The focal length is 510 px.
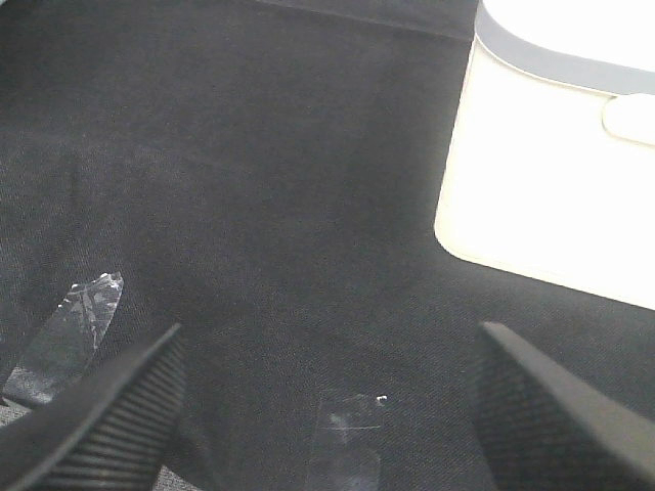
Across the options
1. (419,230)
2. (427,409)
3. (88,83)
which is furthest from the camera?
(88,83)

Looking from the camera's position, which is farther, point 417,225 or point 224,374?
point 417,225

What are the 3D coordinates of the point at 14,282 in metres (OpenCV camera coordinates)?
(-0.244, 0.043, 0.404)

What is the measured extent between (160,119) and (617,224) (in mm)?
432

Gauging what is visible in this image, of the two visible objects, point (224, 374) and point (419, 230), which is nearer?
point (224, 374)

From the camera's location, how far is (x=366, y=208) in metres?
0.480

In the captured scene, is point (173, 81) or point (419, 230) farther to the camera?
point (173, 81)

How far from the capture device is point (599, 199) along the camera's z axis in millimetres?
343

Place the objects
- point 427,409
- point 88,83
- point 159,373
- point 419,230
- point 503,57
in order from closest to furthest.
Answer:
1. point 159,373
2. point 503,57
3. point 427,409
4. point 419,230
5. point 88,83

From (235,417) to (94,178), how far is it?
267 mm

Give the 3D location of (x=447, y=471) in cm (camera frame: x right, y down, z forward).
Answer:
(7.8, 15.9, 33.8)

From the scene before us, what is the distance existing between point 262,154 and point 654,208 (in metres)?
0.337

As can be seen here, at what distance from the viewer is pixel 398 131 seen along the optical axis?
1.817 feet

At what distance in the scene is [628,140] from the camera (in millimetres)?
299

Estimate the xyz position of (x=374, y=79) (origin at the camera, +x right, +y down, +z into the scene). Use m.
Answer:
(0.055, -0.177, 0.612)

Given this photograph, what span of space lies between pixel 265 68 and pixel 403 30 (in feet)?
0.668

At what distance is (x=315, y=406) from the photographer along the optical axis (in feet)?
1.176

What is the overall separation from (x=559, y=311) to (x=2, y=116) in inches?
22.04

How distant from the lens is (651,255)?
371 millimetres

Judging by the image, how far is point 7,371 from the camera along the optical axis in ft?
1.177

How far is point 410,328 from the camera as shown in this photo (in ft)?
1.318

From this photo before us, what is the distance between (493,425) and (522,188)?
0.278 m

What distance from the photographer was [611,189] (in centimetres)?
33.3
